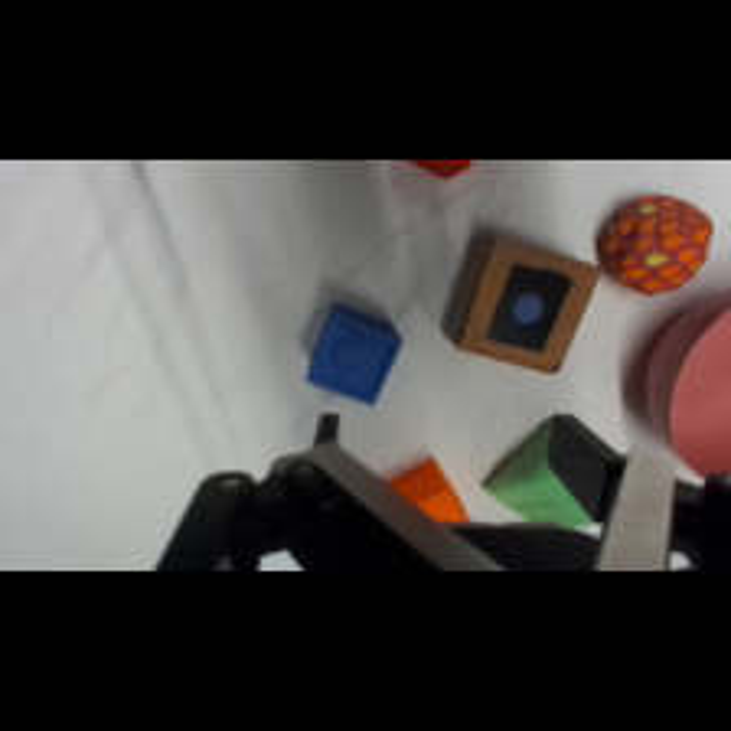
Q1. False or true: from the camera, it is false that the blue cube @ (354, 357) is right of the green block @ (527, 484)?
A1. True

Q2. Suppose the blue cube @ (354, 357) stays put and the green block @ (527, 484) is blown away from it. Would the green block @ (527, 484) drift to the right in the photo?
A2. Yes

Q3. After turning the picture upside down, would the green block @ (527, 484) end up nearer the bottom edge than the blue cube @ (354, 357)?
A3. No

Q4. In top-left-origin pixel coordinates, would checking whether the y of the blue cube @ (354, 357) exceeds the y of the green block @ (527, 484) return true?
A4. No

